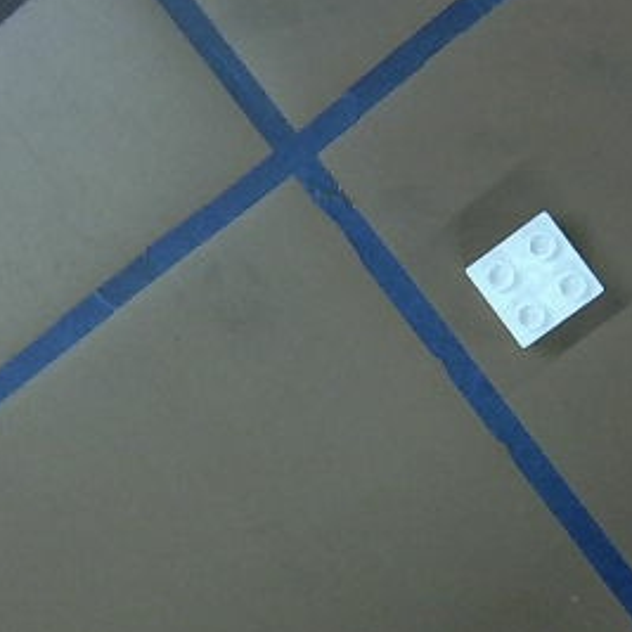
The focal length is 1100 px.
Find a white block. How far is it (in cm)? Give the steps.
Pixel: (533, 278)
Opposite edges: (504, 239), (565, 321)
Span in pixels = √((565 - 504)² + (321 - 239)²) = 102 px
True span ≈ 3.2 cm
Distance from the camera = focal length × true span / span in pixels = 1100 × 3.2 / 102 = 34.5 cm
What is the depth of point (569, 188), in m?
0.361
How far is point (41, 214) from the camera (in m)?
0.382
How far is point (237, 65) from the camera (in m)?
0.369
